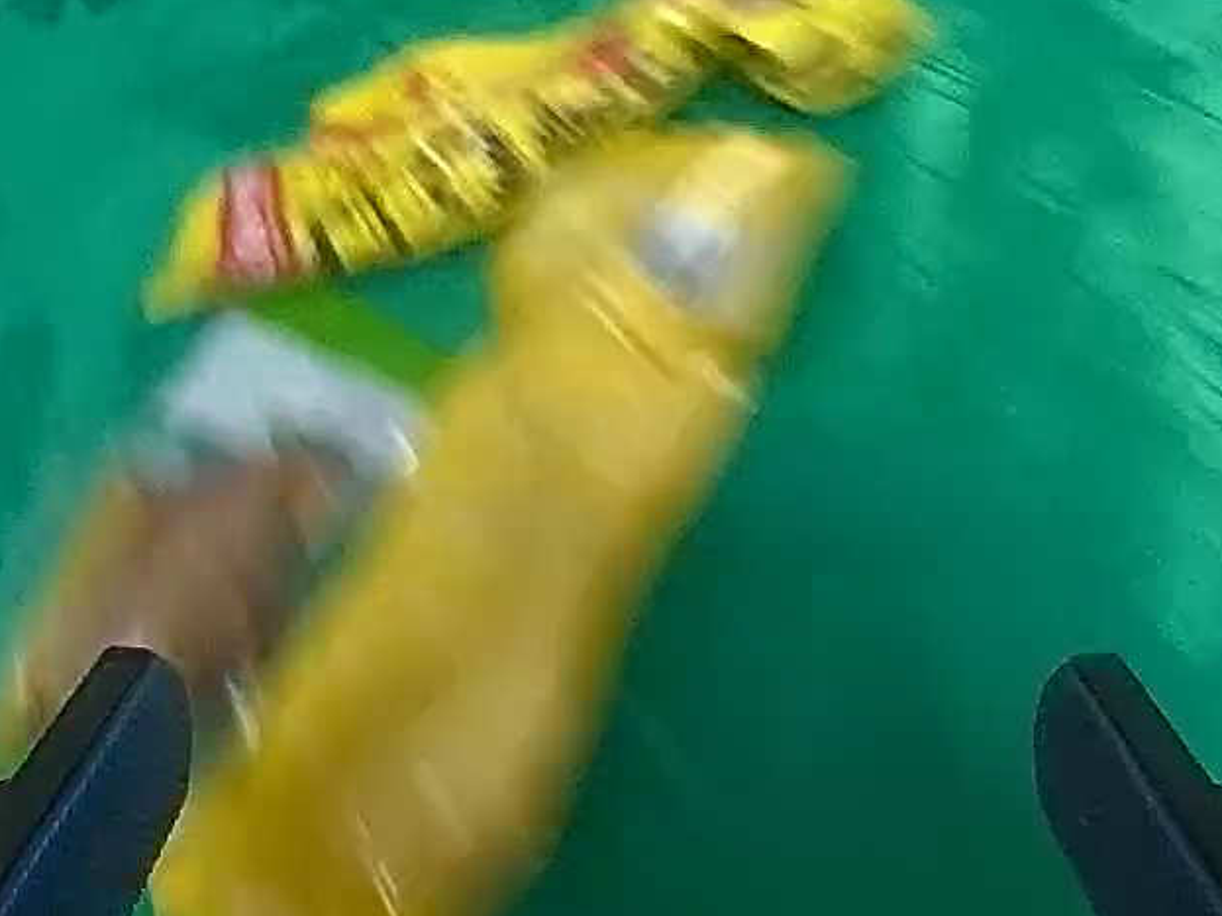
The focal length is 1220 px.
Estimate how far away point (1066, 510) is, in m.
0.18
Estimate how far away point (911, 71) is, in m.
0.23
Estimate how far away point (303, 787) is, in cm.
16.7
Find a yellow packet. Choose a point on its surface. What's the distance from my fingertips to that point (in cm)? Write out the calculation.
Where the fingertips would meet: at (619, 674), depth ≈ 12.9 cm
Yellow packet: at (334, 865), depth ≈ 16.1 cm
Ahead = object depth − fingertip depth = 16.1 − 12.9 = 3.2 cm
Right of the fingertips ≈ -4.1 cm
Down from the fingertips ≈ 4.0 cm
Straight-line distance = √(ahead² + right² + down²) = √(3.2² + (-4.1)² + 4.0²) = 6.6 cm
